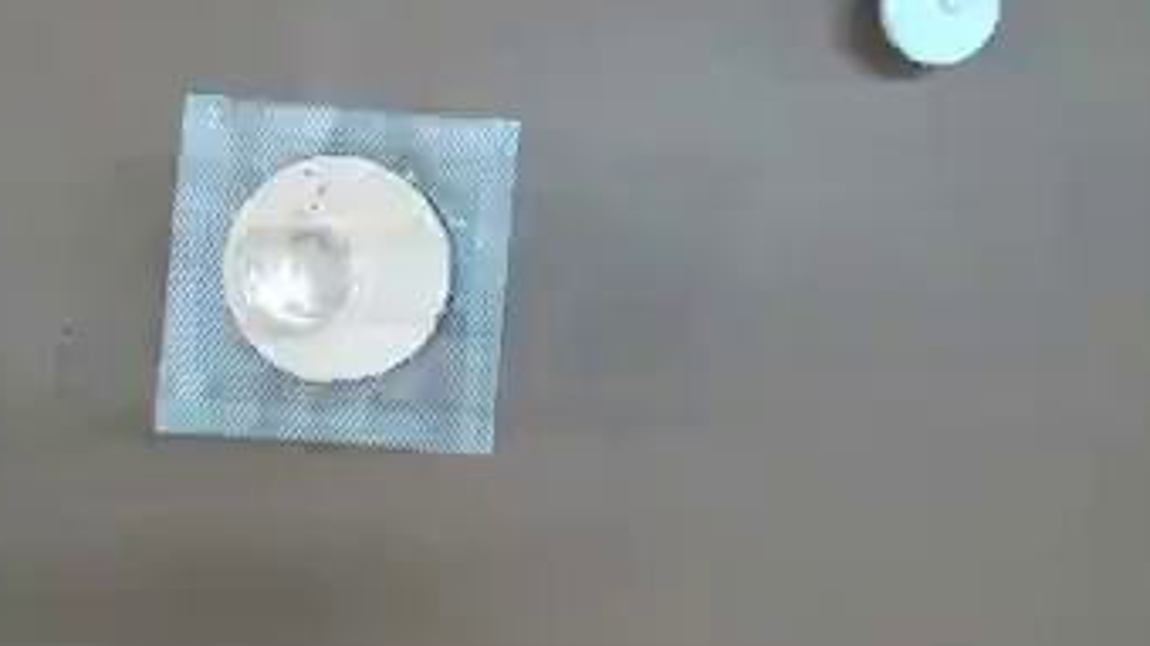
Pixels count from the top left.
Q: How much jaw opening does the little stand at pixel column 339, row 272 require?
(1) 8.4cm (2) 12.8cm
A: 1
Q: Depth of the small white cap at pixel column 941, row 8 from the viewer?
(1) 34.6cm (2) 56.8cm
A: 2
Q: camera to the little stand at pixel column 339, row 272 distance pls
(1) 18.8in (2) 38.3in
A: 1
